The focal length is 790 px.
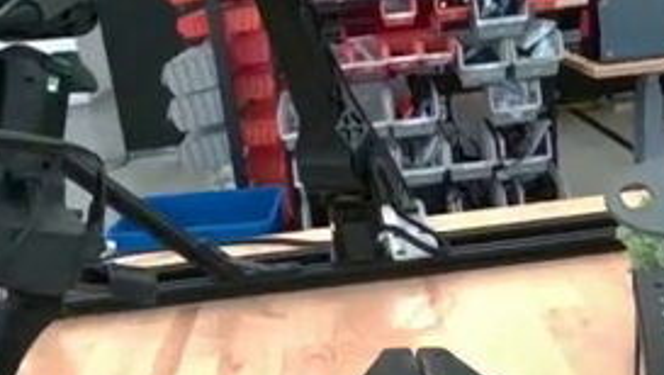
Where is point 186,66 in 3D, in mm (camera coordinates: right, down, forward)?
(-612, -497, 3373)

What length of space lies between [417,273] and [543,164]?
2.01 metres

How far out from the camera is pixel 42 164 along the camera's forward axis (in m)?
0.45

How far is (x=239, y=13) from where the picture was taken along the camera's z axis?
3.12 metres

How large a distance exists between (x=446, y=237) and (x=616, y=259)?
0.623ft

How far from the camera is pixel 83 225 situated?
451 millimetres

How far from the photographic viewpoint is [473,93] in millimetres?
2722

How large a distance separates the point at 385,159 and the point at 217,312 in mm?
241

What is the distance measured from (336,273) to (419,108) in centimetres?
192.1

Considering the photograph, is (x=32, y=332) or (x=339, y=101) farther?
(x=339, y=101)

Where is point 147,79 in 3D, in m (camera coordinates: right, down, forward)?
(-1.163, -0.670, 5.056)

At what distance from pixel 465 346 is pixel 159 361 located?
0.29m

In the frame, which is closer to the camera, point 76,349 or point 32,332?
point 32,332

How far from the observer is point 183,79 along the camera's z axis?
339.0 cm

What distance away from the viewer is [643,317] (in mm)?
412

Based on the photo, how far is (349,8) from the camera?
2735 millimetres

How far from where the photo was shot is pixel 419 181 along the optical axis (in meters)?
2.70

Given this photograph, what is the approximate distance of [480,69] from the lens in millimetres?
2625

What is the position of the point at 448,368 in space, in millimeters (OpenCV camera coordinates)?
(14, 22, 94)

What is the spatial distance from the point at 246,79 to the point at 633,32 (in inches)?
57.98
